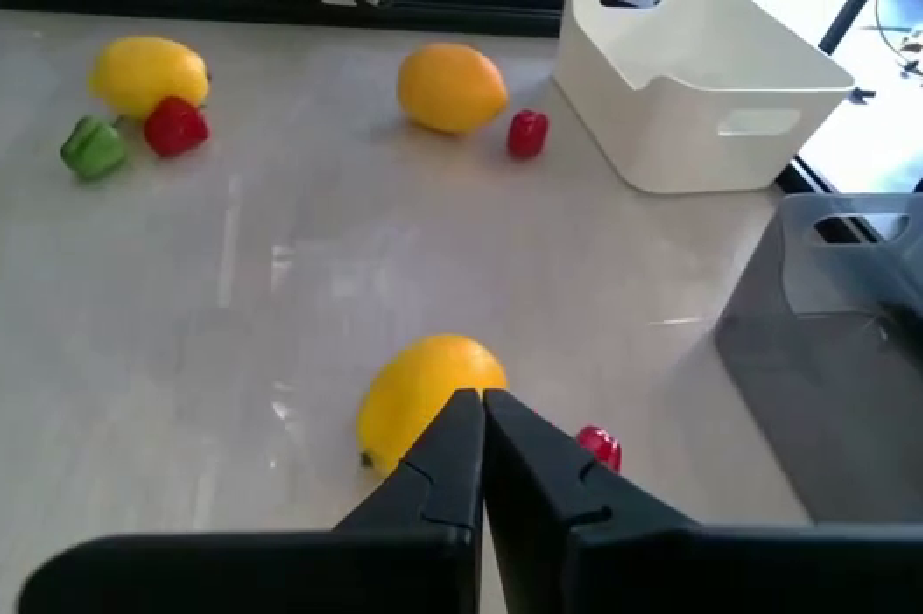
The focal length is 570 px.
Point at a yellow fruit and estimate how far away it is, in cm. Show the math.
Position in the image: (426, 401)
Opposite edges: (357, 440), (484, 346)
Apparent size = √((484 - 357)² + (440 - 346)²) = 158 px
Real size ≈ 6.3 cm
Distance = focal length · real size / apparent size = 570 · 6.3 / 158 = 22.7 cm
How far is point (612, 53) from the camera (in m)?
0.488
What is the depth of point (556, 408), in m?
0.269
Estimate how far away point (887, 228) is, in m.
0.294
